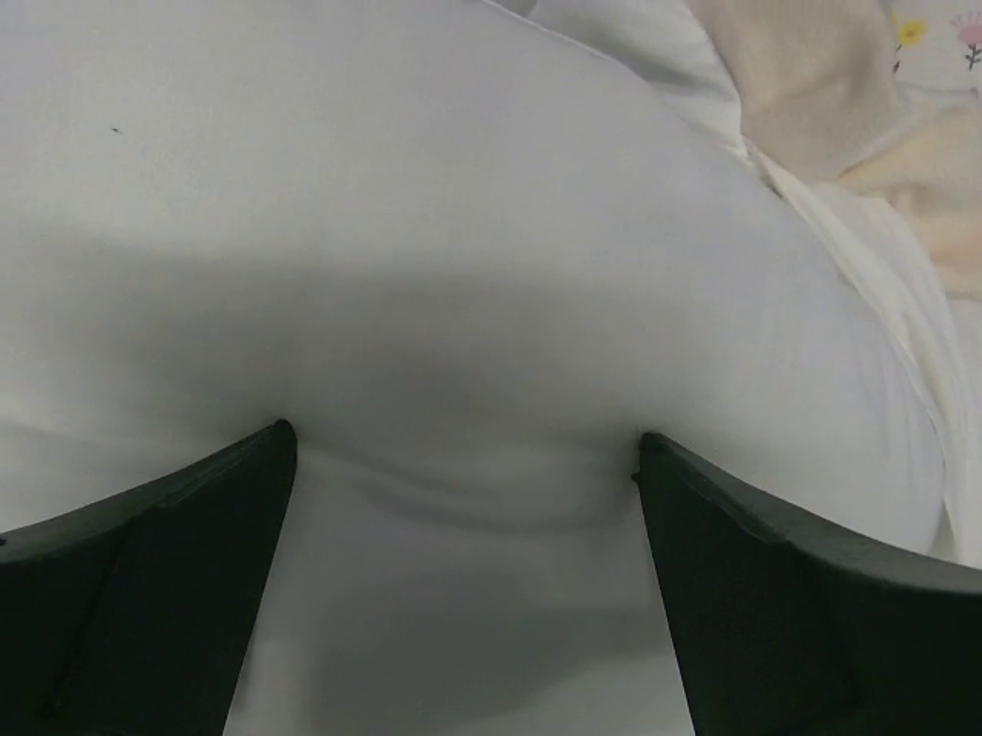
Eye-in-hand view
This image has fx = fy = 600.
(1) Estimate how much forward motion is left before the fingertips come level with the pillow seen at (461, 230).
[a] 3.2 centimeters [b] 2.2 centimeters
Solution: [a]
